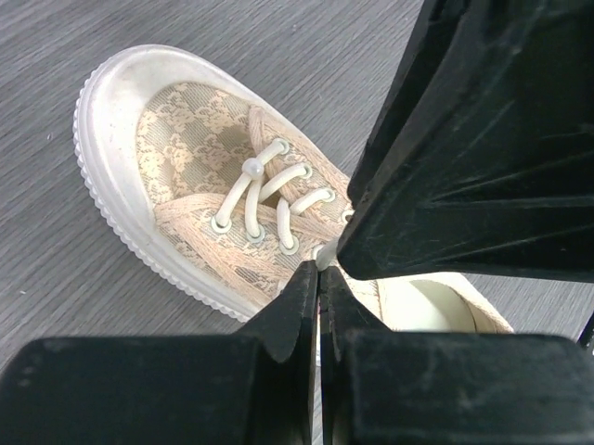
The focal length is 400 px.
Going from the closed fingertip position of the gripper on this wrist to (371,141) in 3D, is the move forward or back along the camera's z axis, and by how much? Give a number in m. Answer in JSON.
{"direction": "back", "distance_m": 0.035}

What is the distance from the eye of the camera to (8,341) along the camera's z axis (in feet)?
0.636

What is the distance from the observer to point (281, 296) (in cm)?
10.9

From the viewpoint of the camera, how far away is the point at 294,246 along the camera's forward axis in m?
0.177

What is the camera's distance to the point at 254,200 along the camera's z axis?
0.179 meters

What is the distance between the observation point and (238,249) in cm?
18.0

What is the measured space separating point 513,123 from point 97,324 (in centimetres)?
20.5

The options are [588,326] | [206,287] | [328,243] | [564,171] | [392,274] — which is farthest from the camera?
[588,326]

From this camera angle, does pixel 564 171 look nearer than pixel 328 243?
Yes

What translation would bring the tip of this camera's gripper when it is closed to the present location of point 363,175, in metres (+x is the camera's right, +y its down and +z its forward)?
(0.013, -0.033, -0.027)

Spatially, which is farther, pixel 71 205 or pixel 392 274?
pixel 71 205

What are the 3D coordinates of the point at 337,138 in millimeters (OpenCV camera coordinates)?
(27, -54, 259)

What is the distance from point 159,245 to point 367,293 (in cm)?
9.2

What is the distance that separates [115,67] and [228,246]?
0.091 m

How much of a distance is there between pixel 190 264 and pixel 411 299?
10.2 cm

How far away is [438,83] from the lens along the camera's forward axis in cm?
7.3

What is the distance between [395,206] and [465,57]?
0.127 feet

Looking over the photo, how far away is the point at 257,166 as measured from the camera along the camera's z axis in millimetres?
180

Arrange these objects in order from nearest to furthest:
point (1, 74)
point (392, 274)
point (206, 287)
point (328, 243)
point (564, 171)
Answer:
point (564, 171)
point (392, 274)
point (328, 243)
point (206, 287)
point (1, 74)

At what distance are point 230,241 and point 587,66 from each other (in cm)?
14.5

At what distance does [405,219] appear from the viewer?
9.5cm

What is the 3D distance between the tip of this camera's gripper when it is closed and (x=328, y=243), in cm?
1.8

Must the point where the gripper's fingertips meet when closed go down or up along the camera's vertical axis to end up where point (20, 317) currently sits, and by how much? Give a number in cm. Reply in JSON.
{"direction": "down", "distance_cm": 2.6}

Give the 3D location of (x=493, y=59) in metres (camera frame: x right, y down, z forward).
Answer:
(0.028, -0.024, 0.056)

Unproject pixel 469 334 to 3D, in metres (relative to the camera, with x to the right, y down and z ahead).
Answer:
(0.015, 0.010, 0.034)

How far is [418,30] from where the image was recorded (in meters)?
0.095

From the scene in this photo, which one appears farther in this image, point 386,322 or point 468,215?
point 386,322
